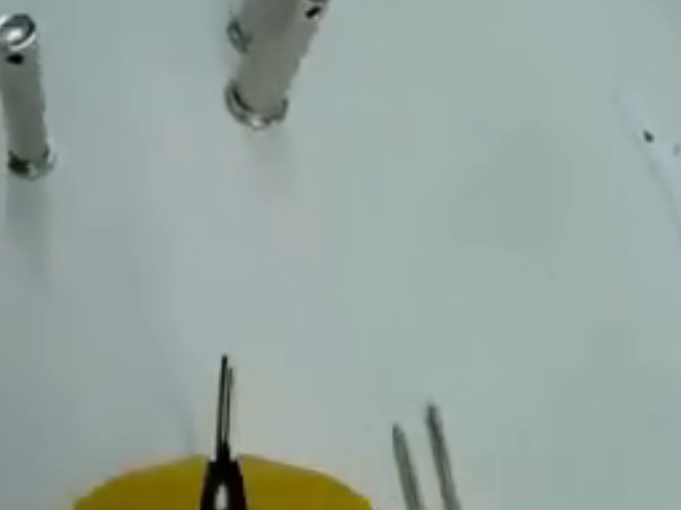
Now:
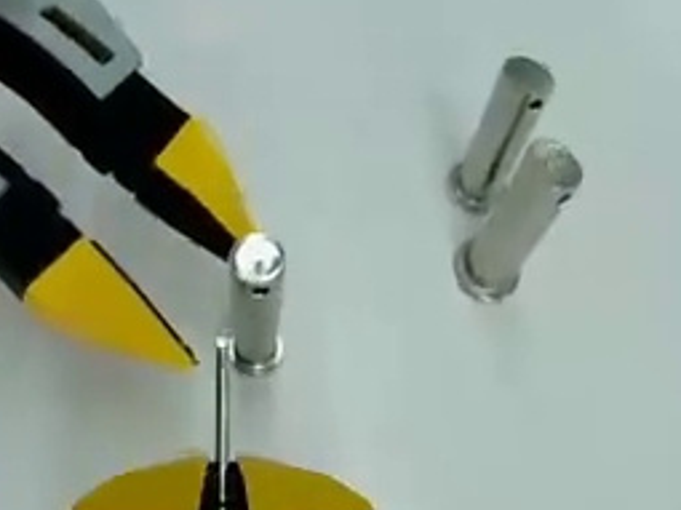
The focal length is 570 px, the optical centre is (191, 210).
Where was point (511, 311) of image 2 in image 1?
[277, 135]
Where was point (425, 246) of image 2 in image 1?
[199, 77]
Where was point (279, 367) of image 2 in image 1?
[51, 169]
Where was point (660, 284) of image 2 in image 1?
[445, 136]
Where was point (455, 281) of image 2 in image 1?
[224, 106]
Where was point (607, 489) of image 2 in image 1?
[387, 311]
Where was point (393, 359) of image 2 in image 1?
[160, 169]
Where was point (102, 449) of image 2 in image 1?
out of view
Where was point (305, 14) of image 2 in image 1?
out of view
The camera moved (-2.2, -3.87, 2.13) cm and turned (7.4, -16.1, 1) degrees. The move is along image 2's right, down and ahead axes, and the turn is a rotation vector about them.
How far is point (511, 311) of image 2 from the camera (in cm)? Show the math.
Same point in image 1: (277, 135)
Lens distortion: too large to triangulate
Depth ~ 18.4 cm
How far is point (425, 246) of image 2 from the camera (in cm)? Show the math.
Same point in image 1: (199, 77)
Lens distortion: too large to triangulate
Depth ~ 20.3 cm
